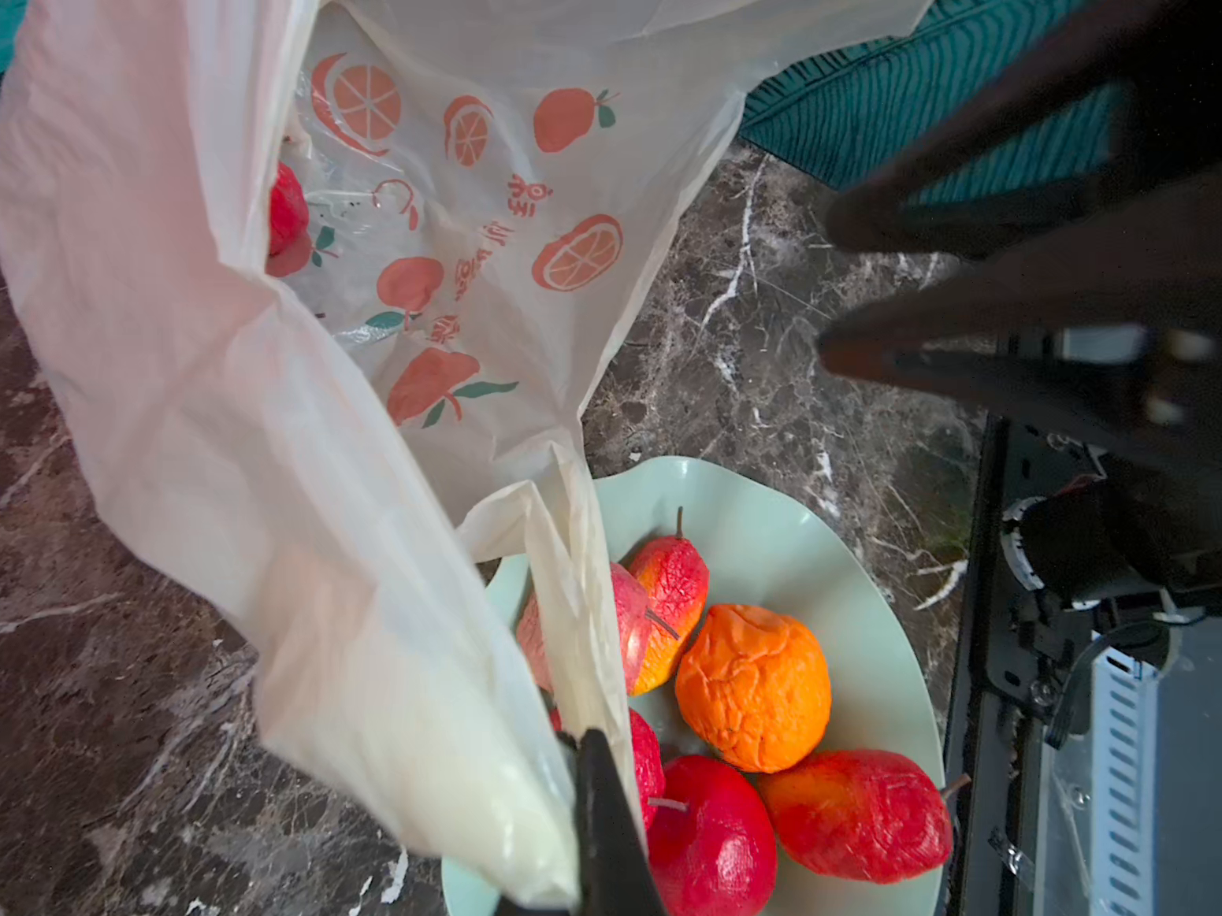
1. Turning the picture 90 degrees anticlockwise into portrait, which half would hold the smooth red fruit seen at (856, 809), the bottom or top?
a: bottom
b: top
b
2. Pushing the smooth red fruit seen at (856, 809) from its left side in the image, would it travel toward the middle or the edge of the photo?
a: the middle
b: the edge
b
